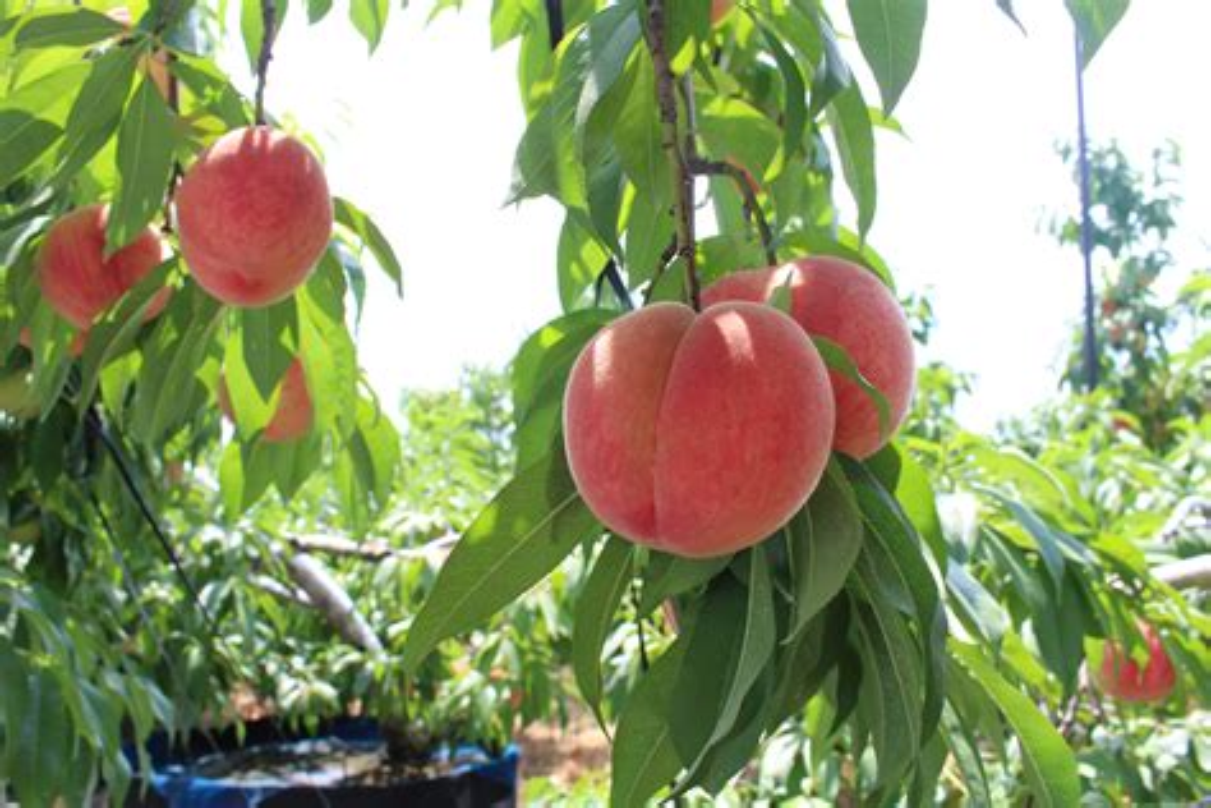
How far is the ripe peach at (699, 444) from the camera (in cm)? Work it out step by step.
Opposite edges: (562, 429), (834, 429)
Physical size ≈ 11.0 cm
Apparent size = 834 - 562 = 272 px
Focal length ≈ 1260 px
Depth = focal length × physical size / apparent size = 1260 × 11.0 / 272 = 51.0 cm
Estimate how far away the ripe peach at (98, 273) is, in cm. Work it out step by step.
Opposite edges: (58, 313), (153, 228)
Physical size ≈ 10.0 cm
Apparent size = √((153 - 58)² + (313 - 228)²) = 127 px
Depth = focal length × physical size / apparent size = 1260 × 10.0 / 127 = 99.2 cm
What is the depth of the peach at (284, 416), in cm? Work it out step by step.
Opposite edges: (220, 408), (308, 387)
Physical size ≈ 7.9 cm
Apparent size = √((308 - 220)² + (408 - 387)²) = 90 px
Depth = focal length × physical size / apparent size = 1260 × 7.9 / 90 = 110.6 cm
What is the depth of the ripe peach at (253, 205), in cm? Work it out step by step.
Opposite edges: (253, 125), (253, 307)
Physical size ≈ 12.0 cm
Apparent size = 307 - 125 = 182 px
Depth = focal length × physical size / apparent size = 1260 × 12.0 / 182 = 83.1 cm
